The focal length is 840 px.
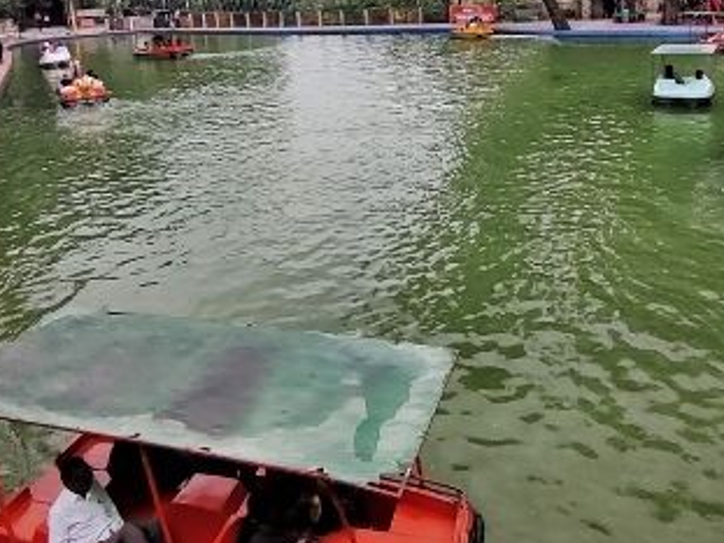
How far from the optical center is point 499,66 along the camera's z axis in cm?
3453

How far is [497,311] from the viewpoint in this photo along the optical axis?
12.6 meters

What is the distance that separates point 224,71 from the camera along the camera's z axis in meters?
38.7

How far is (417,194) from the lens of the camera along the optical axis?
1797 centimetres

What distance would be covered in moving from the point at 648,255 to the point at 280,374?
8.76 m

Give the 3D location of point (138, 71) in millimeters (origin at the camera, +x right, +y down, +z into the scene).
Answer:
(-10840, -9746, 40117)

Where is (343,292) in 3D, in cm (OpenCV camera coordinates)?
(-30, 30, 1339)

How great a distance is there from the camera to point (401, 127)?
24.3 meters

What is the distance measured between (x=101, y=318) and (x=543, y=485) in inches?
189

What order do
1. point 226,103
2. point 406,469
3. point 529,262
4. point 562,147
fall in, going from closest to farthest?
point 406,469 → point 529,262 → point 562,147 → point 226,103

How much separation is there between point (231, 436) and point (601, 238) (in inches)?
399

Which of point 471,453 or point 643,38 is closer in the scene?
point 471,453

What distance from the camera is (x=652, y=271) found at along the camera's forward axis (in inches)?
532

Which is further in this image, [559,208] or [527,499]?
[559,208]

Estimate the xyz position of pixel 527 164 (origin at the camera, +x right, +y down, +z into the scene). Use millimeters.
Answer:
(3898, -2558, 19826)

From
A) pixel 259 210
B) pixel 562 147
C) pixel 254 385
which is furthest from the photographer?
pixel 562 147

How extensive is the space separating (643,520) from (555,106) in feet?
64.3

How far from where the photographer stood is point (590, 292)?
42.5ft

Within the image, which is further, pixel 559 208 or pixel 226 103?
pixel 226 103

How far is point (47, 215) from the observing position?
17786mm

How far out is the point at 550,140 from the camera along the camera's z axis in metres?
21.8

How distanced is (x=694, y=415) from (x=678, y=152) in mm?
11697

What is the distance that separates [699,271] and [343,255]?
583cm
